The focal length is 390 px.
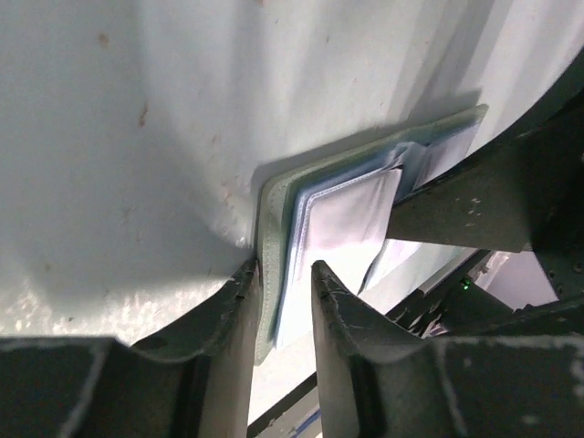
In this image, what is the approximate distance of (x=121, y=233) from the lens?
0.331 feet

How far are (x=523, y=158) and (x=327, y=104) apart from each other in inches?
3.67

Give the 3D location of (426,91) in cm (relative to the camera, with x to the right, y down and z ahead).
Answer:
(5.9, -5.6, 17.4)

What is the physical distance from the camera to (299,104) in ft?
0.398

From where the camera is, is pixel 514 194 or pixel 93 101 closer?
pixel 93 101

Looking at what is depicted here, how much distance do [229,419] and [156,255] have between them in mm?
52

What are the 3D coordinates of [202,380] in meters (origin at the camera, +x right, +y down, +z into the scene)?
(-0.013, 0.023, 0.056)

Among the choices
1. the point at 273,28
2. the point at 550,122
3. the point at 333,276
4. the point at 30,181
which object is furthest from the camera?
the point at 550,122

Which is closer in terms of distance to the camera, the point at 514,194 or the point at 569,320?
the point at 569,320

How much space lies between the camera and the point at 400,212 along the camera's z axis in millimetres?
187

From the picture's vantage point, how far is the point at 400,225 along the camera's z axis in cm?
19.2

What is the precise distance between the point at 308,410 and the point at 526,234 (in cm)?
22.2

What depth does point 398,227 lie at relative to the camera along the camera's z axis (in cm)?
19.2

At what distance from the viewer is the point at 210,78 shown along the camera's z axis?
95 millimetres

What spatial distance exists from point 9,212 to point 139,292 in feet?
0.152

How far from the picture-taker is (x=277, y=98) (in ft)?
0.374

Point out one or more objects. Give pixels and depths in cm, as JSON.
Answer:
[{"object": "card holder", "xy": [276, 228], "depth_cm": 14.3}]

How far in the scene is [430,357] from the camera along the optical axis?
3.6 centimetres
